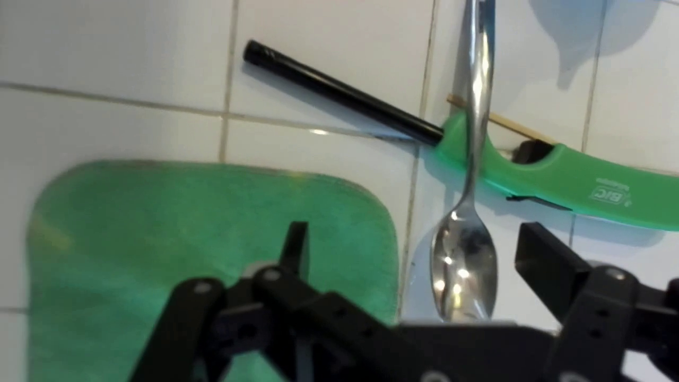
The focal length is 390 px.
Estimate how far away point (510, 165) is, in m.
0.222
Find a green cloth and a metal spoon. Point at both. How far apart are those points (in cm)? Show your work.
Green cloth: pixel (185, 227), depth ≈ 20.9 cm
Metal spoon: pixel (464, 259), depth ≈ 22.6 cm
Difference across the image ≈ 15.7 cm
Depth difference = 22.6 − 20.9 = 1.7 cm
Distance = √(difference across the image² + depth difference²) = √(15.7² + 1.7²) = 15.8 cm
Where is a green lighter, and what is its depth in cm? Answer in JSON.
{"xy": [573, 180], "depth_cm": 22.9}
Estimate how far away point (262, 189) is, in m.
0.215
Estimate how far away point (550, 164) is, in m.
0.226
